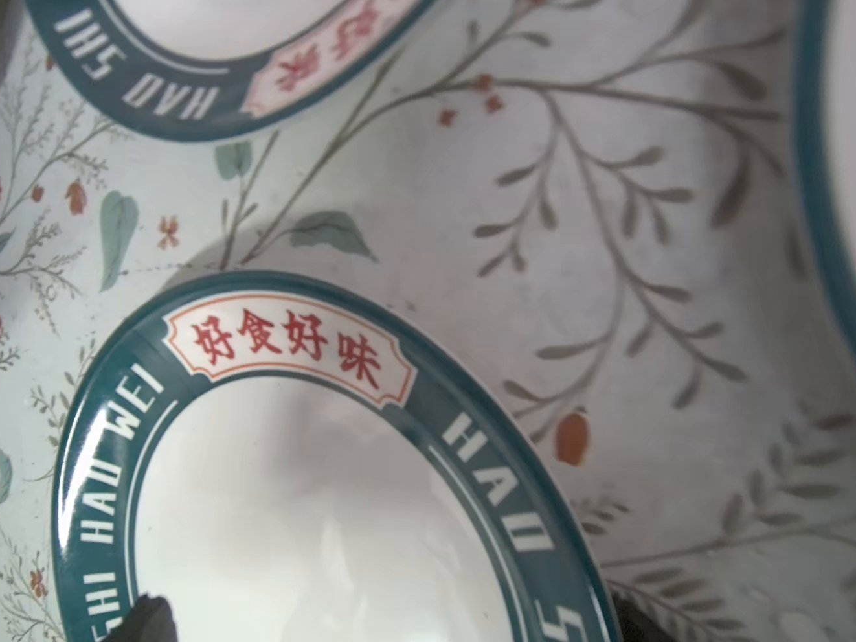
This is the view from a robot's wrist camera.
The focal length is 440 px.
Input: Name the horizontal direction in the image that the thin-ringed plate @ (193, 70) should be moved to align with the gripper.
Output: right
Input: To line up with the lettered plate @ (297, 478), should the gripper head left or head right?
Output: left
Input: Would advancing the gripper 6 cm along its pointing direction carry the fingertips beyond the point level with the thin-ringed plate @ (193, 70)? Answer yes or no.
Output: no
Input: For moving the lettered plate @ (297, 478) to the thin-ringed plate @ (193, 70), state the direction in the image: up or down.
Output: up
